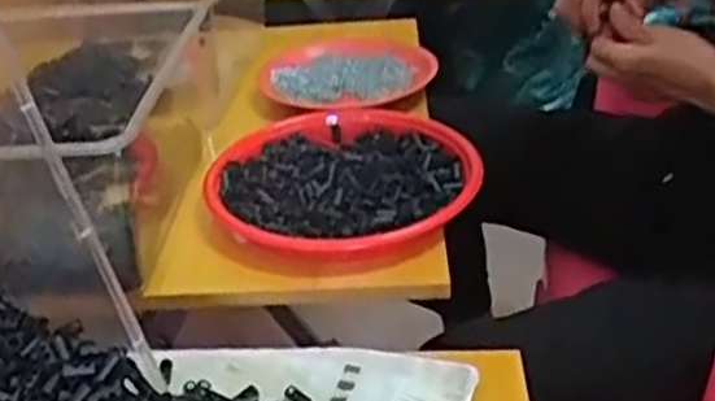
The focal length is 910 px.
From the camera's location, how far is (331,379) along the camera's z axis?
60.8 cm

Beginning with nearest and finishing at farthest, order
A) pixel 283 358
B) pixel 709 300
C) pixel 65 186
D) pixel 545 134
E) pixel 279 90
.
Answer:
pixel 65 186 < pixel 283 358 < pixel 709 300 < pixel 279 90 < pixel 545 134

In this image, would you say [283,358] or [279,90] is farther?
[279,90]

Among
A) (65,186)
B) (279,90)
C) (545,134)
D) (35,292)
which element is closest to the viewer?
(65,186)

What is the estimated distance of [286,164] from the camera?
2.691 ft

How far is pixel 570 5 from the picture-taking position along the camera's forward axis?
789mm

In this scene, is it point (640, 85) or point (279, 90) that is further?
point (279, 90)

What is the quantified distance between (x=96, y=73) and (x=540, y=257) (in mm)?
558

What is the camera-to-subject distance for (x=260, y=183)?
2.617 feet

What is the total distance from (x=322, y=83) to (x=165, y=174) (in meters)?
0.22

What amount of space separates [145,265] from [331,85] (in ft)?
1.08

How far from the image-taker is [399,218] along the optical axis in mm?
735

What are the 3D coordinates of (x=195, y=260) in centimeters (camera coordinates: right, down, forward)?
(-13.5, 5.0, 75.3)

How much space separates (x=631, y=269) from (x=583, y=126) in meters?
0.39

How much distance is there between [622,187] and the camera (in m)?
1.16

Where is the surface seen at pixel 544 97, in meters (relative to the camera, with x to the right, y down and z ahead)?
(0.393, -0.216, 1.933)

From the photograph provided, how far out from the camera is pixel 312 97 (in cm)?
96.0

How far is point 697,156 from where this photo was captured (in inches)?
41.51

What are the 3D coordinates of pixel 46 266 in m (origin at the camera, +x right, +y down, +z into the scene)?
(-0.247, 0.053, 0.711)

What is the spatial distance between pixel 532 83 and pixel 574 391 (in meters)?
1.16

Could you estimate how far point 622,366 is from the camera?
789mm

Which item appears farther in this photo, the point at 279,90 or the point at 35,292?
the point at 279,90

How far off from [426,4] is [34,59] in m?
0.65
